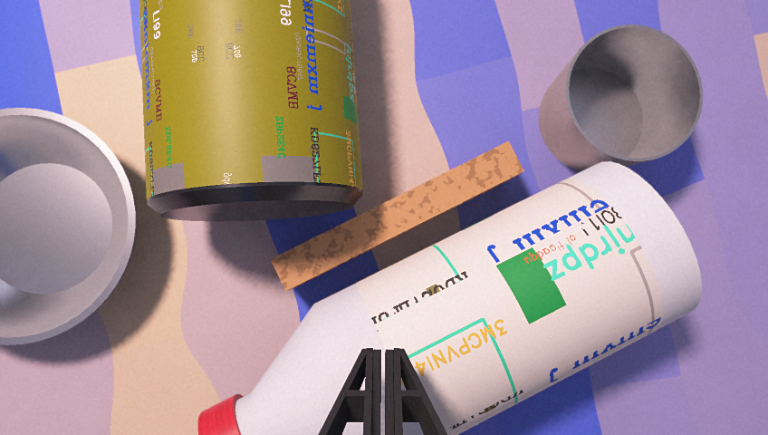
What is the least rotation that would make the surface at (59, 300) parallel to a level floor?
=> 44°
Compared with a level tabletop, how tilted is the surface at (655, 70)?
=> 86°
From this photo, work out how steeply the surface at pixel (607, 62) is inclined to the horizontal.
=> 86°
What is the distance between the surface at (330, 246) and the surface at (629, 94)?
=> 0.146 meters
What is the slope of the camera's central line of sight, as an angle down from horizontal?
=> 85°
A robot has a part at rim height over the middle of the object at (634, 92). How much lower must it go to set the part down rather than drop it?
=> 0.038 meters
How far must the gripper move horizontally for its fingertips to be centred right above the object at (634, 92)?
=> 0.129 meters
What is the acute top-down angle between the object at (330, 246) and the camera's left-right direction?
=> 27°
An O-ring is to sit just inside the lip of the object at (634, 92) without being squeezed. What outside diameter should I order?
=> 0.049 meters
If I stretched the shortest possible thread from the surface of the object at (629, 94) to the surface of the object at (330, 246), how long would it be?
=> 0.020 meters
